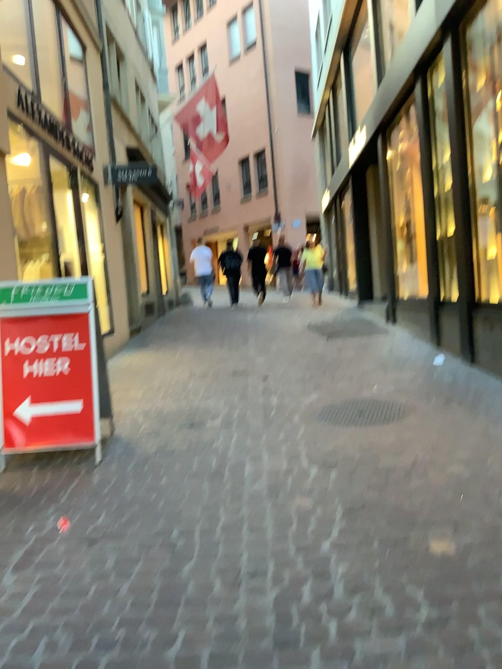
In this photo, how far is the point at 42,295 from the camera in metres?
3.71

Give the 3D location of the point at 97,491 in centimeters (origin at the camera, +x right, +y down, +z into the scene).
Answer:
(-88, 94, 319)

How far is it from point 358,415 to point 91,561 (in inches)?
97.8

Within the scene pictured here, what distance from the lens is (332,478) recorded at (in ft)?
10.4

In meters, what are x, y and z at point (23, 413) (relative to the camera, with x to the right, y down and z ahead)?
(-1.43, 0.54, 3.52)

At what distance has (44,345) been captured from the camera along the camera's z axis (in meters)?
3.57

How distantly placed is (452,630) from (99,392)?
9.26 feet

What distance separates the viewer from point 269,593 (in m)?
2.10

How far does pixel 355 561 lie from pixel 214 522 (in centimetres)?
77

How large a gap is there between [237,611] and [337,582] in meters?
0.40

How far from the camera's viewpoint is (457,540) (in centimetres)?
232

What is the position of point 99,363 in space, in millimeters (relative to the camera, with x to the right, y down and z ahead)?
(-1070, 257, 3951)

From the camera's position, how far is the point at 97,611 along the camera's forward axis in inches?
80.5

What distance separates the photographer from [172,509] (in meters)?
2.90

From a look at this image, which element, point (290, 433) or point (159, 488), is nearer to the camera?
point (159, 488)

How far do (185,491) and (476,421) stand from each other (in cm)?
209

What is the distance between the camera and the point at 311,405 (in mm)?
4766

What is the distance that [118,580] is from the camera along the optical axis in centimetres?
224

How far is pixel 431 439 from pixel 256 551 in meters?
1.67
